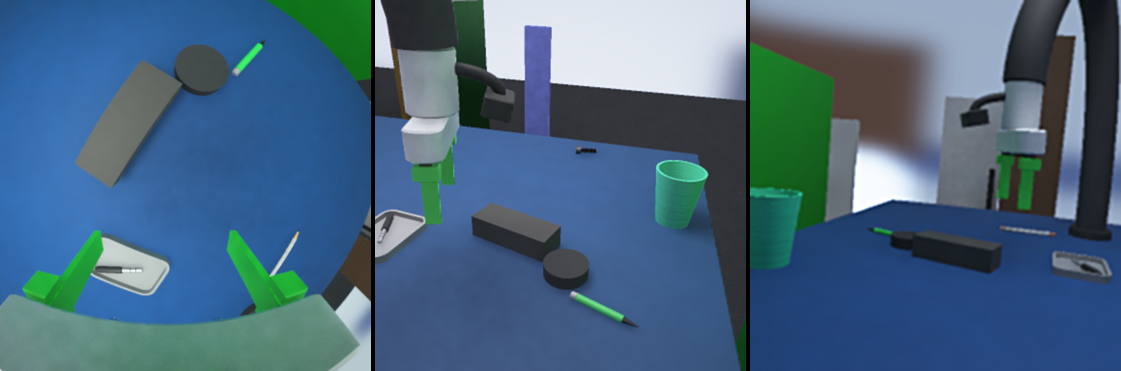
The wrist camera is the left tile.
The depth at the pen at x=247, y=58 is 6.7in.
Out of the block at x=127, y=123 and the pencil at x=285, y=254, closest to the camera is the block.
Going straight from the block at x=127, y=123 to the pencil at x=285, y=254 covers 11.9in.
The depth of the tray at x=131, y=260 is 8.7in.
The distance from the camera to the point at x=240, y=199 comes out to 8.8in.
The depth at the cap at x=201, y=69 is 6.3in.
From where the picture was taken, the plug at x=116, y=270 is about 8.3in away.
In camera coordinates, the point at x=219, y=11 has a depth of 6.2in.
